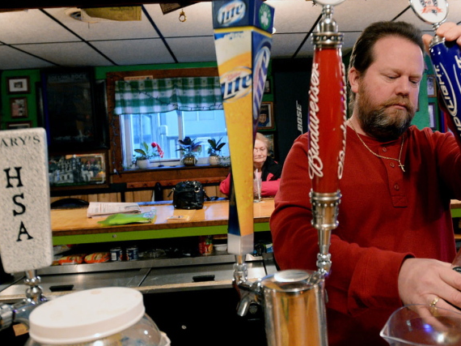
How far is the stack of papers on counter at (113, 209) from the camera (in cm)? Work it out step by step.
Opposite edges: (87, 209), (139, 209)
Actual size ≈ 35.4 cm
Apparent size = 139 - 87 = 52 px
Focal length ≈ 410 px
Depth = focal length × actual size / apparent size = 410 × 35.4 / 52 = 279.1 cm
